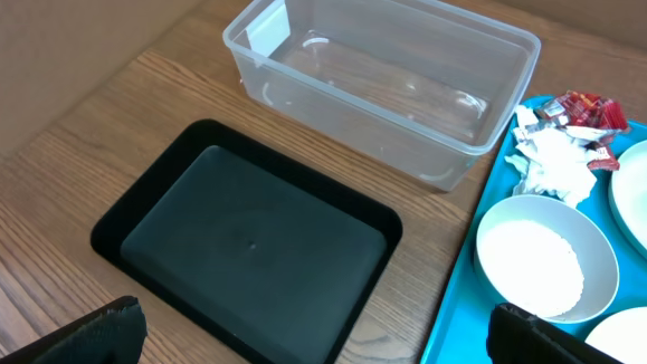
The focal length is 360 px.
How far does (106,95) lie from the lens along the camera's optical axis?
0.503 metres

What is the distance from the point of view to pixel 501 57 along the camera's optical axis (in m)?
0.425

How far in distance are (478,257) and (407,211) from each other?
0.303 feet

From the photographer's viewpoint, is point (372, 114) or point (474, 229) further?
point (474, 229)

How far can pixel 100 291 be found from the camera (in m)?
0.367

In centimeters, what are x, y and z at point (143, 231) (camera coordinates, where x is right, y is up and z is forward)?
(-20.0, -5.5, 39.8)

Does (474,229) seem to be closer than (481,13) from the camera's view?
Yes

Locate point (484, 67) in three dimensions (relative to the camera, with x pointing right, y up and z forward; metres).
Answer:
(0.196, 0.140, 0.446)

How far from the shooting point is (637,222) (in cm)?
38.6

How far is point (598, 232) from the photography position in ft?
1.111

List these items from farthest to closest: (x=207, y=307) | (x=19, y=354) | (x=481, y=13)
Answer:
(x=481, y=13) > (x=207, y=307) > (x=19, y=354)

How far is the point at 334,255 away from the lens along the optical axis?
37.9cm

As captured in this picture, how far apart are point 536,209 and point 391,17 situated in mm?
290

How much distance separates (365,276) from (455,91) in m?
0.283

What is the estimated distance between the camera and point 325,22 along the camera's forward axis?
0.533m

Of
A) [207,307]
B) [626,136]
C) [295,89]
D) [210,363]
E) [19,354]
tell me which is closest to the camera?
[19,354]

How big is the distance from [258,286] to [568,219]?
31.3 cm

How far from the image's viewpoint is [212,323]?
0.348 metres

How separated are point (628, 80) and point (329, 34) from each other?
0.417 metres

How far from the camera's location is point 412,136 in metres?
0.359

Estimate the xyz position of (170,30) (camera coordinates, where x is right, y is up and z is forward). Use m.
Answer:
(-0.242, 0.239, 0.569)

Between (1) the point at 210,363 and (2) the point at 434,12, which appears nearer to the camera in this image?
(1) the point at 210,363

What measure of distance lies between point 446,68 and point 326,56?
0.552 ft
